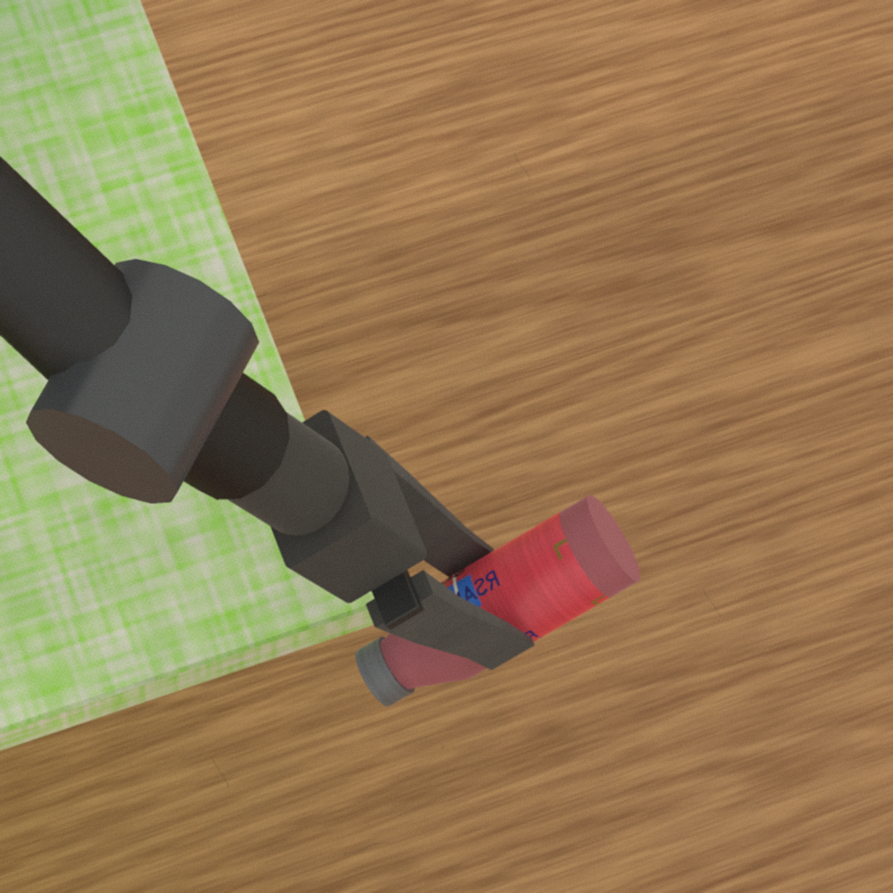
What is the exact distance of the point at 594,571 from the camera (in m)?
1.365

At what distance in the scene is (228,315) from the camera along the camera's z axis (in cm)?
112.7

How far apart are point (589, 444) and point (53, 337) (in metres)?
1.230

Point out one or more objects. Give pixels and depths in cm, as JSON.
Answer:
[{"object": "bottle", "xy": [517, 594], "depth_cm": 137.3}]

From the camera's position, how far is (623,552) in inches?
54.55

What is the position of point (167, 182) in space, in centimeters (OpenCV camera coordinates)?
(-14.5, -13.7, 158.1)

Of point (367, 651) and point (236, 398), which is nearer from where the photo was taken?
point (236, 398)

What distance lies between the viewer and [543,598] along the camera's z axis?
4.499 feet

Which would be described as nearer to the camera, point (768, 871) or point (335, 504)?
point (335, 504)

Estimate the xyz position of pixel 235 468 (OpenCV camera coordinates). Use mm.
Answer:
(-81, 8, 1167)

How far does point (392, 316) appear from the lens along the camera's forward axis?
2.345 m

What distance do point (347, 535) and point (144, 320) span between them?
0.524ft

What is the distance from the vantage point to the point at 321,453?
1219mm

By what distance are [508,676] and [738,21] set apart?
59.4 cm

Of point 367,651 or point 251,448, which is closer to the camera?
point 251,448

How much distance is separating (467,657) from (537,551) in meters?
0.057

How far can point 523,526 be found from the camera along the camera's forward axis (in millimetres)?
2285

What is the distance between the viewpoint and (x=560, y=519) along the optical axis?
1377mm
